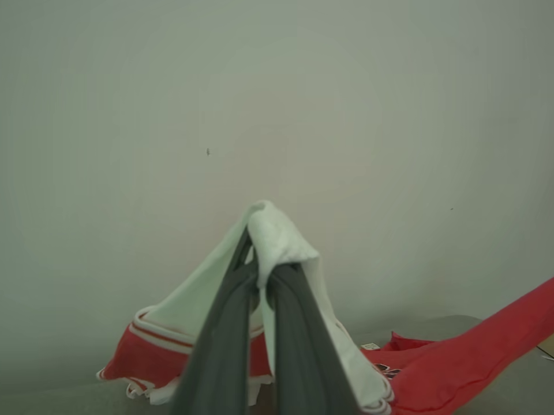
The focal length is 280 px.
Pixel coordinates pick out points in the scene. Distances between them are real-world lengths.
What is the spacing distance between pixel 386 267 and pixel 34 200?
1.999 ft

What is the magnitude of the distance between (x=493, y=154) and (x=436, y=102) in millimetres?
243

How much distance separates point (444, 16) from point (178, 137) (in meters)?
0.486

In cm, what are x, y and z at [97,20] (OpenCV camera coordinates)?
(-18.6, -19.4, 26.6)

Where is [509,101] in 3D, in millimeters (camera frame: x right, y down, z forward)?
(507, -231, 616)

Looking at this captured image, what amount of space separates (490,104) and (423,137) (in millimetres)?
197

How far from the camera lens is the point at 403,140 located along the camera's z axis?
0.513 m

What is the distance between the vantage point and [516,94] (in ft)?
2.027

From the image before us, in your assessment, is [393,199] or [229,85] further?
[393,199]

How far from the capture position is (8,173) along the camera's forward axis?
10.61 inches

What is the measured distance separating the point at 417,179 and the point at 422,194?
0.040 metres

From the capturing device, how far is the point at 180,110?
1.088ft

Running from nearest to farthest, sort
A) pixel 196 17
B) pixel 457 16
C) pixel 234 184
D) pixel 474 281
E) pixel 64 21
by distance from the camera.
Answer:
pixel 64 21, pixel 196 17, pixel 234 184, pixel 457 16, pixel 474 281

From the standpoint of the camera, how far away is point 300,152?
428mm

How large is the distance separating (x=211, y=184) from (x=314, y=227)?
199 millimetres

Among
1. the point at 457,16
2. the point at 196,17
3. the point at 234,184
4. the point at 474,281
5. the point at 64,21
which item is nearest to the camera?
the point at 64,21

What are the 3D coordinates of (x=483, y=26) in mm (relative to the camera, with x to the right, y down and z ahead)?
(384, -336, 514)

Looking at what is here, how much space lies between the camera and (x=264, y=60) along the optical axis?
0.360 m

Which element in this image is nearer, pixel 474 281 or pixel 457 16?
pixel 457 16

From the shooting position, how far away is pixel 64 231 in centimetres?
31.3

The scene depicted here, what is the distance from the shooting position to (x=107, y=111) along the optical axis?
0.296 m

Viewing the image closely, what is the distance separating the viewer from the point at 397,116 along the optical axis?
0.491m
